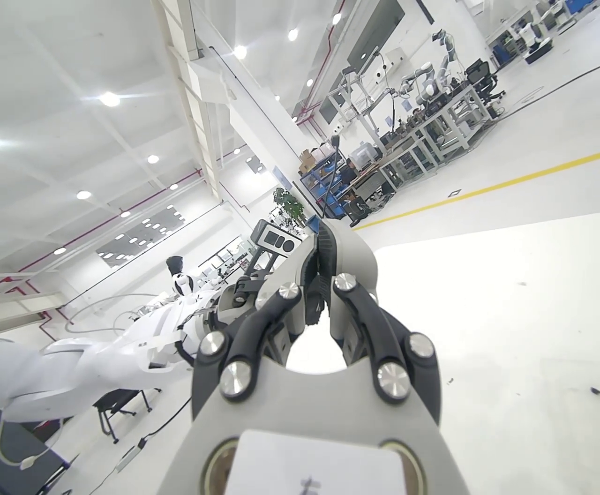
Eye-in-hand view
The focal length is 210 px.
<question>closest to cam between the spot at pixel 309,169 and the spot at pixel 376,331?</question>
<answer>the spot at pixel 376,331</answer>
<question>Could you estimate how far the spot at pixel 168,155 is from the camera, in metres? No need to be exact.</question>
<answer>5.8 m</answer>
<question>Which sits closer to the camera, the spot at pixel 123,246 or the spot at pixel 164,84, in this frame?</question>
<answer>the spot at pixel 164,84</answer>
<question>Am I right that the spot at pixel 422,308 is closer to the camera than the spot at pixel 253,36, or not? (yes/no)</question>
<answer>yes</answer>
